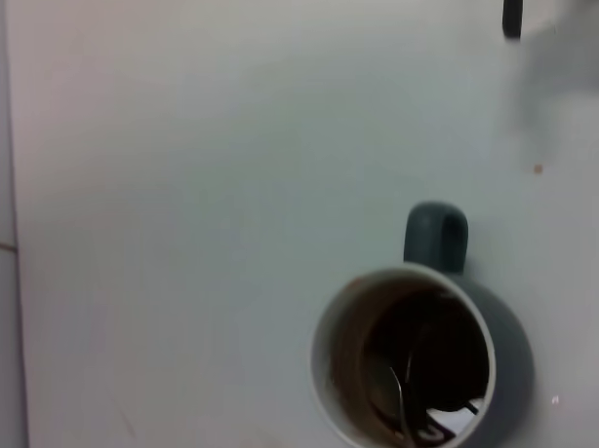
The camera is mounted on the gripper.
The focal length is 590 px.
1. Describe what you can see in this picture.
A dark grey-green mug with a pale inside sits on a plain, light surface, seen from above. It has dark liquid and a spoon in it. Part of a small dark object shows at the top edge, and there is a tiny brown speck on the surface.
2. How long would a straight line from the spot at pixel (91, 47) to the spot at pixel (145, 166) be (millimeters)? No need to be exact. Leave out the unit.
139
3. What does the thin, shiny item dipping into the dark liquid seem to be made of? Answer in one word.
Metal
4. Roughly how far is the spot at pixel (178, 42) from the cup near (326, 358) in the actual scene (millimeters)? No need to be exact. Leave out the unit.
302
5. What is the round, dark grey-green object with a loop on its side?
A mug
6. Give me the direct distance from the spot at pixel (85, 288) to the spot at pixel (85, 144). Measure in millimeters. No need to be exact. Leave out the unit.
121
